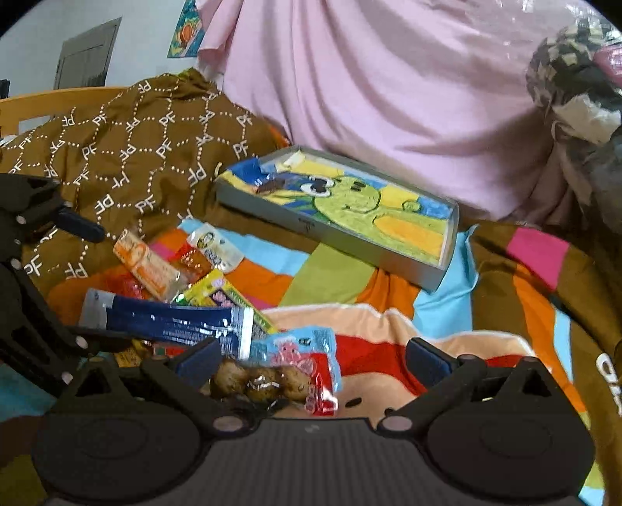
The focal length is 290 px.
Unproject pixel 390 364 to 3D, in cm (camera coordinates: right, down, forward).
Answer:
(7.4, 9.1, 26.3)

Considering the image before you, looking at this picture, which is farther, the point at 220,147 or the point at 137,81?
the point at 137,81

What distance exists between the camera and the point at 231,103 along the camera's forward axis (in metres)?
0.486

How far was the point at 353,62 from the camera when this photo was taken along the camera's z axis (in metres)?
0.496

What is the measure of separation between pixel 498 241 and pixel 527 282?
73mm

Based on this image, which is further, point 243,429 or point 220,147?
point 220,147

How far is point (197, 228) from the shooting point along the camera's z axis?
0.389 metres

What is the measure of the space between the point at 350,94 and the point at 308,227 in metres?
0.358

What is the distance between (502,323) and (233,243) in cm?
34.2

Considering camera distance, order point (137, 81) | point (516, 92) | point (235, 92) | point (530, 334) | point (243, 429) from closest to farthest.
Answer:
point (243, 429)
point (530, 334)
point (516, 92)
point (235, 92)
point (137, 81)

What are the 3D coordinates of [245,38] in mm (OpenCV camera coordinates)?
(-167, -561, 515)

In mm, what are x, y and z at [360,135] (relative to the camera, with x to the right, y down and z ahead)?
(92, -264, 518)

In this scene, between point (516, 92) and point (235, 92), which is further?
point (235, 92)

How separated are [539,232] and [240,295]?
1.366 ft

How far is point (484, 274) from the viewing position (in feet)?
1.092

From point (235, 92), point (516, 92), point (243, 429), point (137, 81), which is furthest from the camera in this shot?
point (137, 81)

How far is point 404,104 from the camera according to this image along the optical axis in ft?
1.600

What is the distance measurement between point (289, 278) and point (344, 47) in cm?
52.9

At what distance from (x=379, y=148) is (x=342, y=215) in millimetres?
190

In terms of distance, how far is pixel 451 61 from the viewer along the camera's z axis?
426 mm

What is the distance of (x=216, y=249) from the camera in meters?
0.344

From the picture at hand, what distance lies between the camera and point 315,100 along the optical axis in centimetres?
54.2

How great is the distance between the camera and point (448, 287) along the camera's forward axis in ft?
1.138
